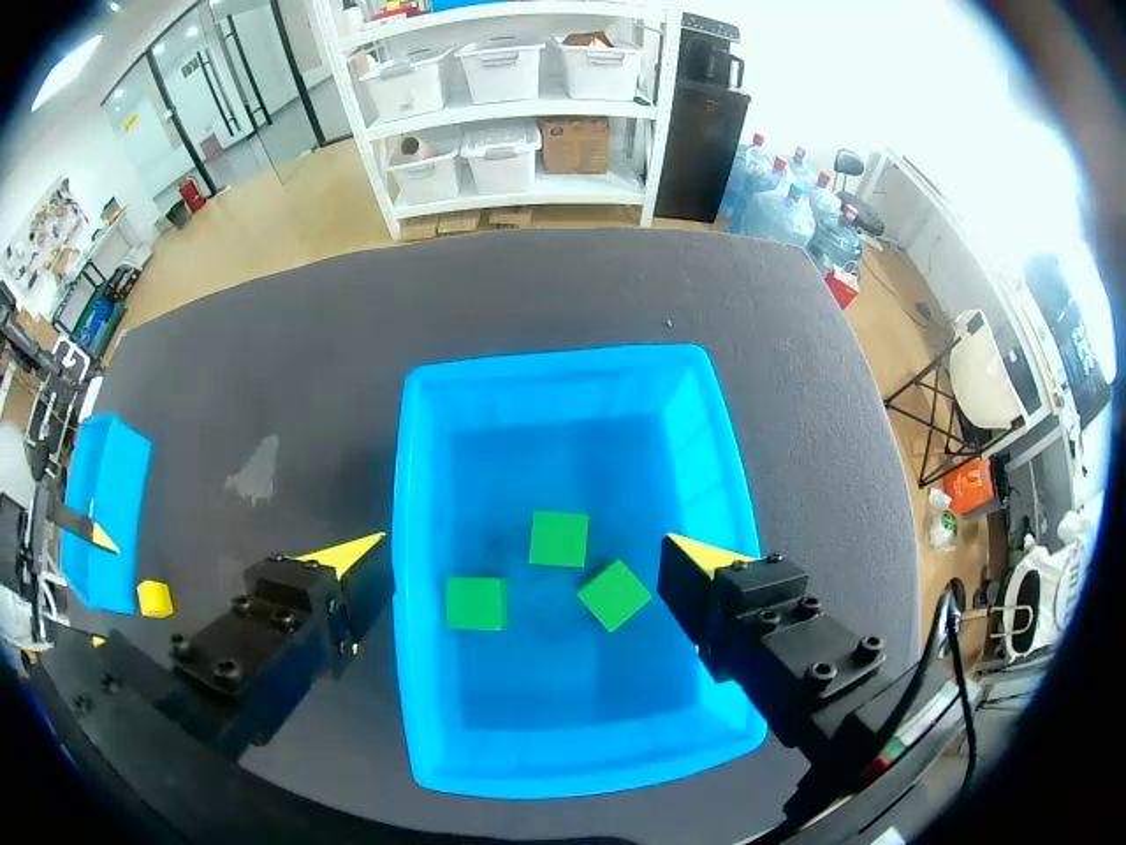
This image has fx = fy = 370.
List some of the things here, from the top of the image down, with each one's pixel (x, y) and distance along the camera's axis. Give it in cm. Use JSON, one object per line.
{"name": "white storage shelf", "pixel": [553, 101], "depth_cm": 93.3}
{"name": "brown cardboard box", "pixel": [570, 145], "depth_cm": 121.7}
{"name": "white plastic storage box", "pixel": [500, 155], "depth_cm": 112.7}
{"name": "white plastic storage box", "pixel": [430, 175], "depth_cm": 117.7}
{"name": "white storage shelf", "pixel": [620, 185], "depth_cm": 131.2}
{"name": "blue plastic bin", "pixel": [639, 440], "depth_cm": 24.2}
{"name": "green cube", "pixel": [558, 539], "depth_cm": 18.8}
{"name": "green cube", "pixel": [614, 594], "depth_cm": 17.3}
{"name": "green cube", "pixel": [470, 602], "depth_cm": 18.6}

